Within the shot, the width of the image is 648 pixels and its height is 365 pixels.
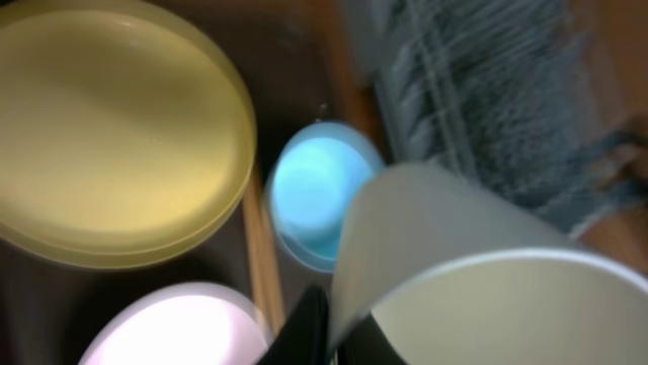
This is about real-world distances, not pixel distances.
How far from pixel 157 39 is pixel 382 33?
22.4 cm

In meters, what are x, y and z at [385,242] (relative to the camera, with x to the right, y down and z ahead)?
(0.015, 0.015, 0.085)

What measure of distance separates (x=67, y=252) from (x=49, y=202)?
36 millimetres

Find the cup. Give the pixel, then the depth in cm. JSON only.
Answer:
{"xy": [475, 289], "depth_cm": 12.8}

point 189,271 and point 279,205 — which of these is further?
point 279,205

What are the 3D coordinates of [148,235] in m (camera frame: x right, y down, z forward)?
(-0.134, 0.039, 0.245)

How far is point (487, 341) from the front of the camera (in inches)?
4.78

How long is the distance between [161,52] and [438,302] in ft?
0.916

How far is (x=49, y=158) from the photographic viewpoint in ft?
0.718

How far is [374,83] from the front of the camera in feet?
1.251

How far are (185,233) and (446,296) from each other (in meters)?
0.202

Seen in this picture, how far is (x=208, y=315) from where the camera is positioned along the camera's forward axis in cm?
24.3

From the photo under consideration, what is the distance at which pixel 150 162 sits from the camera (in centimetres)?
25.4

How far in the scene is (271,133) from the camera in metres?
0.320

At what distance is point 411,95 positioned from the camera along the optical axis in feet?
1.156

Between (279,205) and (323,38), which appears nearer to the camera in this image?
(279,205)

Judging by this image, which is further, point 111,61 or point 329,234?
point 329,234

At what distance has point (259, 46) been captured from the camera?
1.071ft
